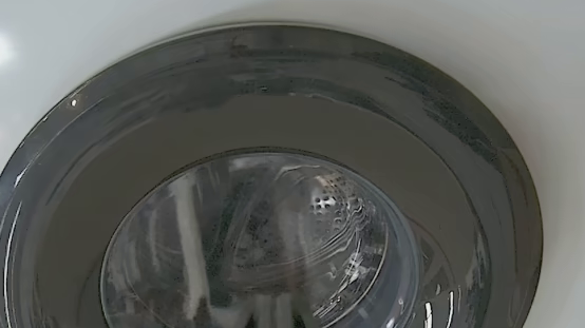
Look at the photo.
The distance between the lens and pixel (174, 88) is 38.2 centimetres.
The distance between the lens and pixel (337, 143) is 42.3 centimetres.
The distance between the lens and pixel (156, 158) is 40.4 centimetres.
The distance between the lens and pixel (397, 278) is 51.4 centimetres.
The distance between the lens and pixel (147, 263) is 48.2 centimetres.
